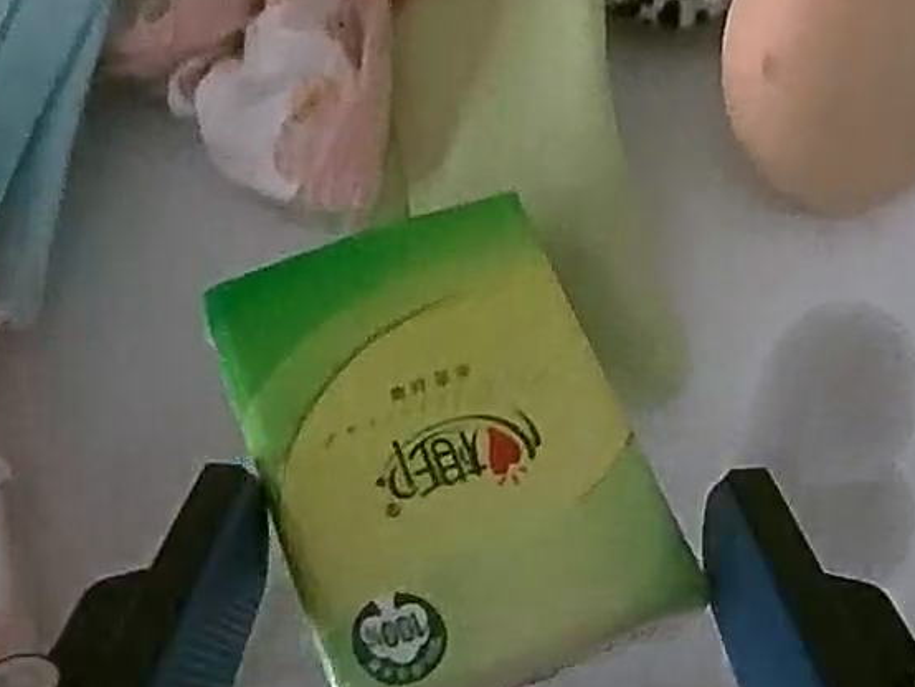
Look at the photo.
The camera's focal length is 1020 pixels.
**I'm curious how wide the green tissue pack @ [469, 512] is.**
Approximately 0.042 m.

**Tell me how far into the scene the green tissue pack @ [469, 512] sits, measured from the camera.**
The camera is 0.113 m from the green tissue pack @ [469, 512].

